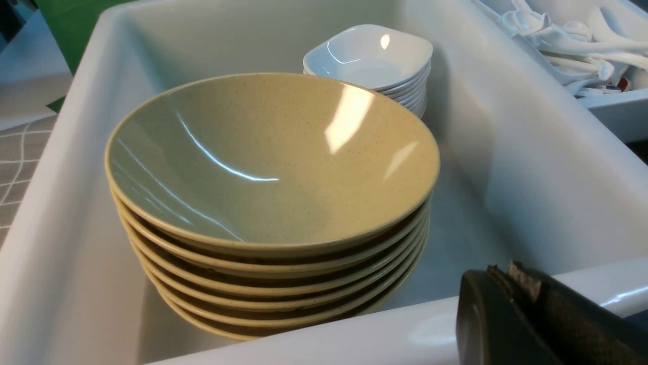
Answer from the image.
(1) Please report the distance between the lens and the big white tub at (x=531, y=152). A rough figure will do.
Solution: 364 millimeters
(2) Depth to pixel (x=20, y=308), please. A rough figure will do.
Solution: 255 millimeters
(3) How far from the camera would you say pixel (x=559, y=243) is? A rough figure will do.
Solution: 344 millimeters
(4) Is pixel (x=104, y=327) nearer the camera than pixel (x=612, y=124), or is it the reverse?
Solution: pixel (x=104, y=327)
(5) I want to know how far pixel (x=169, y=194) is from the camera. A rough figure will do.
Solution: 341 millimeters
